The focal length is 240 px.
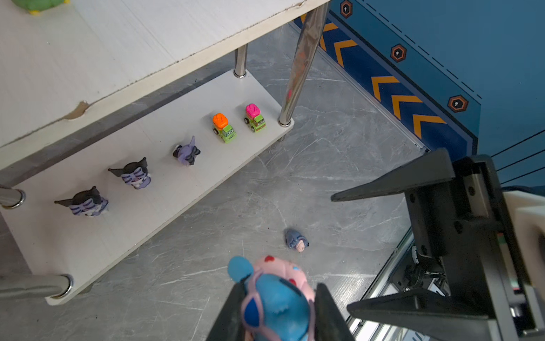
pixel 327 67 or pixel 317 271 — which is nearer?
pixel 317 271

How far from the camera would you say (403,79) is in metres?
0.658

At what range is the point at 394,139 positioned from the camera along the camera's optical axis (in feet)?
2.124

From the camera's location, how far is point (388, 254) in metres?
0.521

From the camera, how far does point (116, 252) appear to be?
389 millimetres

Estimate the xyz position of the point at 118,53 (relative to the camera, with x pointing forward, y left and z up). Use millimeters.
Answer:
(188, 121, 86)

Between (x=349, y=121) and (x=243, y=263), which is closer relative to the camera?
(x=243, y=263)

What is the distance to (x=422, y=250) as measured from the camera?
0.191 metres

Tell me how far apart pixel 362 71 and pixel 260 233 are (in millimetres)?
586

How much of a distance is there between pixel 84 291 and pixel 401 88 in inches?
33.75

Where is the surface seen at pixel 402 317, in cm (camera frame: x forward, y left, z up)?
(14.8, -8.3, -8.7)

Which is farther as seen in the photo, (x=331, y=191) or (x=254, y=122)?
(x=331, y=191)

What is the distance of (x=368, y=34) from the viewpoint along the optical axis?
665 mm

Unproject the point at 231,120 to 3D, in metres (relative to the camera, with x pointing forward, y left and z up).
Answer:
(0.514, 0.087, 0.103)

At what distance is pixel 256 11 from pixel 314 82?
19.00 inches

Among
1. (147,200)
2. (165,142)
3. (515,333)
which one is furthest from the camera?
(165,142)

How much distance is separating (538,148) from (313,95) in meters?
0.534

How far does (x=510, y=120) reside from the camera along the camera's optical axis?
523 mm

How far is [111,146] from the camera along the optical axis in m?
0.452

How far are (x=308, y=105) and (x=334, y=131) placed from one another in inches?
3.98

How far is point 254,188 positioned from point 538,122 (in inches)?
25.11

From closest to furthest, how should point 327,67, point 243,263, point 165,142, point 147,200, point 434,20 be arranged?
1. point 243,263
2. point 147,200
3. point 165,142
4. point 434,20
5. point 327,67

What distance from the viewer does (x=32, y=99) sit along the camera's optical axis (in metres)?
0.164
